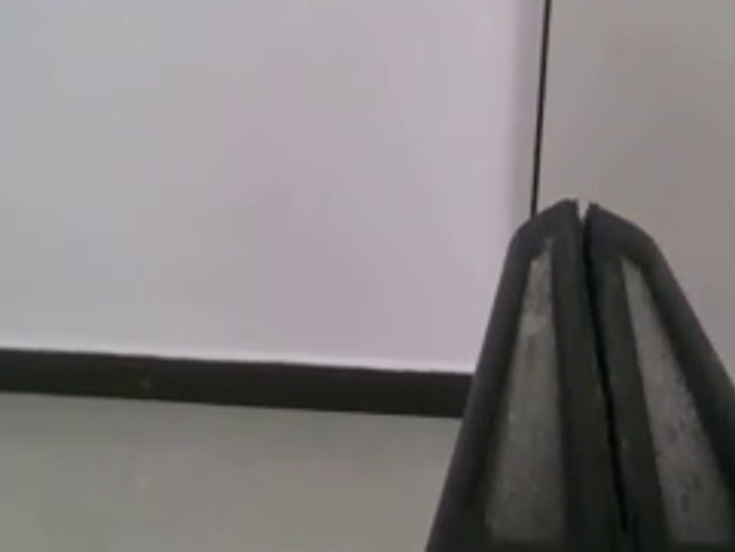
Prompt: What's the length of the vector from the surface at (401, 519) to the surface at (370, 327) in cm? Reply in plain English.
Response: Roughly 20cm.

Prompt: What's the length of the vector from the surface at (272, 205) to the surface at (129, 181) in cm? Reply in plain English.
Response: Roughly 13cm.

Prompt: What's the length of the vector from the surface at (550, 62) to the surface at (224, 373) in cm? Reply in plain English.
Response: Roughly 69cm.

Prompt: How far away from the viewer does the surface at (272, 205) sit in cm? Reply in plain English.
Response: Looks like 94cm.

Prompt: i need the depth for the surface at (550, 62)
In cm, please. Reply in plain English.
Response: Somewhere near 48cm.

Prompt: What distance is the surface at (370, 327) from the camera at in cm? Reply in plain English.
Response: Around 103cm.

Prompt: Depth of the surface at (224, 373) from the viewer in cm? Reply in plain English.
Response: It's 110cm away.

